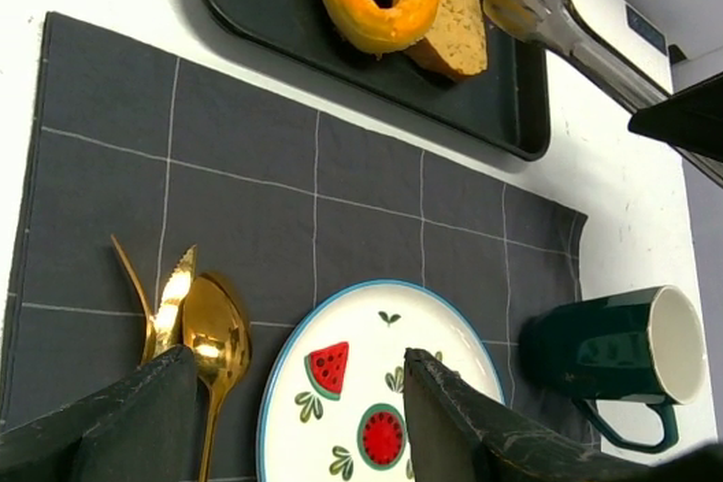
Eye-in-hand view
<question>how much left or right till im lined up with the glazed doughnut at column 377, row 30</question>
<answer>Roughly 1.7 inches to the right.</answer>
<question>What is the forward (approach-axis) distance from the jaw tips to the black tray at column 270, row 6?</question>
<answer>About 11.6 inches along the axis.</answer>
<question>If the gripper were to line up with the black tray, would it shift left or right?</question>
<answer>For the black tray, it's left.</answer>
<question>Would you say the dark green mug is less than 30 inches from the gripper's fingertips? Answer yes or no.</question>
<answer>yes</answer>
